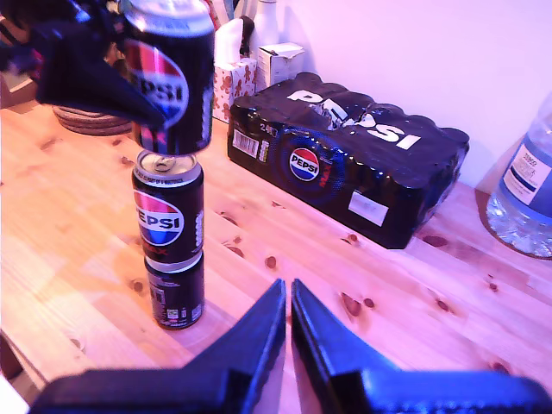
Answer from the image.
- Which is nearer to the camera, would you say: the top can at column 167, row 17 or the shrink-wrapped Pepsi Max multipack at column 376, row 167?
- In this photo, of the top can at column 167, row 17 and the shrink-wrapped Pepsi Max multipack at column 376, row 167, the one closer to the camera is the top can.
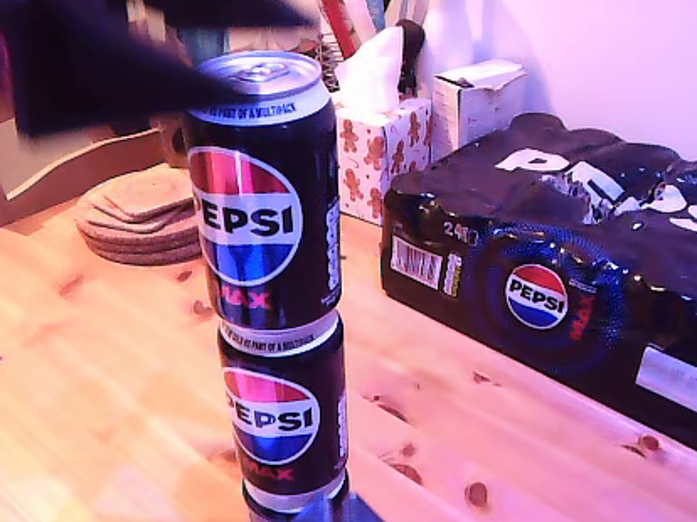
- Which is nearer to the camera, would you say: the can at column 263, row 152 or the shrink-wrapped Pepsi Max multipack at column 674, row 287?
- In this photo, of the can at column 263, row 152 and the shrink-wrapped Pepsi Max multipack at column 674, row 287, the one closer to the camera is the can.
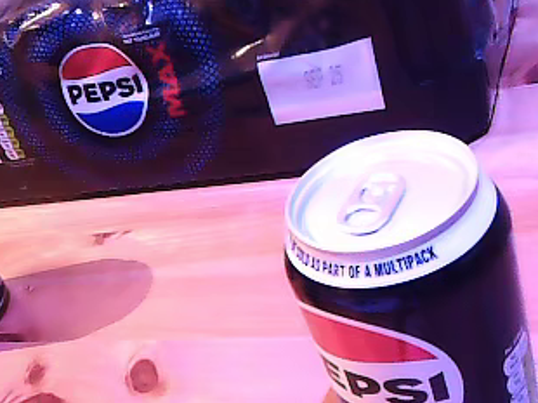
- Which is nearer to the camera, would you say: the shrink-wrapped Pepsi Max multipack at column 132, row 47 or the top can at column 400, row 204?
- In this photo, of the shrink-wrapped Pepsi Max multipack at column 132, row 47 and the top can at column 400, row 204, the one closer to the camera is the top can.
